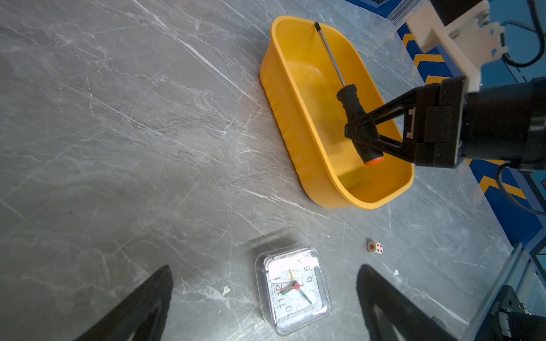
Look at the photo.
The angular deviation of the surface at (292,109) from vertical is 4°.
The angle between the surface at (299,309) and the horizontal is 13°.
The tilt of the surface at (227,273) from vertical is 90°.
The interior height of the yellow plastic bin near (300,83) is 5.9 centimetres.
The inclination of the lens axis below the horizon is 56°.
